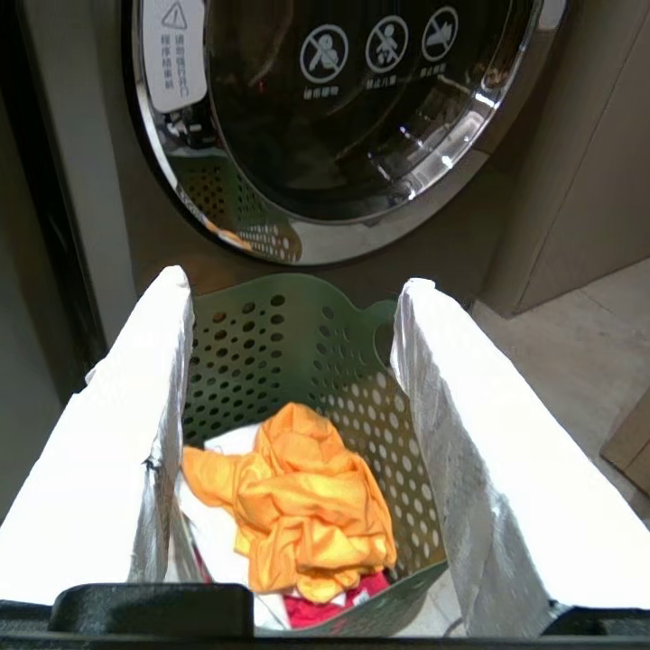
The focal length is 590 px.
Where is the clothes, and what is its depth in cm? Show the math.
Location: (295, 506)
Opposite edges: (255, 434), (341, 591)
Span in the image = √((341 − 255)² + (591 − 434)²) = 179 px
Physical span ≈ 20.8 cm
Depth = focal length × physical span / span in the image = 590 × 20.8 / 179 = 68.6 cm
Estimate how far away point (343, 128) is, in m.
0.64
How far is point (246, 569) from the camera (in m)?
0.67
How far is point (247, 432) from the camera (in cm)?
79.3
